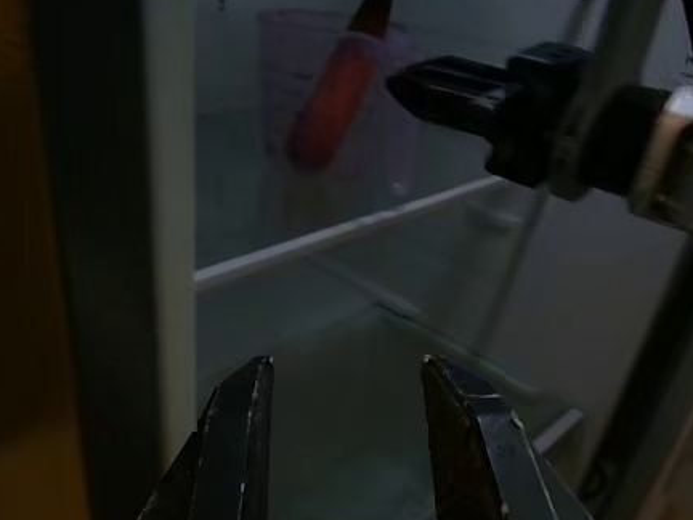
Q1. How far back from the lens is the spot at pixel (543,517), in cm? Tell me briefly.
A1. Around 7.1 cm.

Q2. Depth to the spot at pixel (202,496), please. Measure in cm. Answer in a sentence.
A2. The spot at pixel (202,496) sits about 7.0 cm away.

Q3. Which is nearer to the camera, would you say: the spot at pixel (515,276) or the spot at pixel (568,137)? Answer in a sentence.
A3. The spot at pixel (568,137) is the nearer one.

